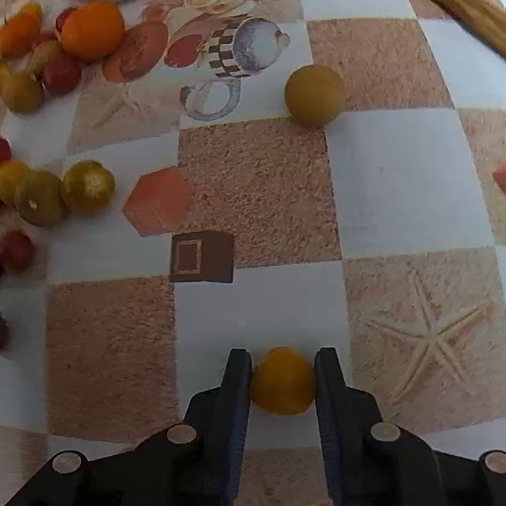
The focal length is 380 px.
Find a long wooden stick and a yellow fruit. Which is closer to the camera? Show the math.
Long wooden stick: at (490, 23), depth ≈ 15.0 cm
Yellow fruit: at (284, 386), depth ≈ 11.3 cm
Depths: 11.3 < 15.0
Closer to the camera: yellow fruit
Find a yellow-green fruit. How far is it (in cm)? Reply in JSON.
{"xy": [315, 93], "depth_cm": 13.8}
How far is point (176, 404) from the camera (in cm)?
13.1
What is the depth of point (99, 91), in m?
0.175
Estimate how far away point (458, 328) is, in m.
0.127
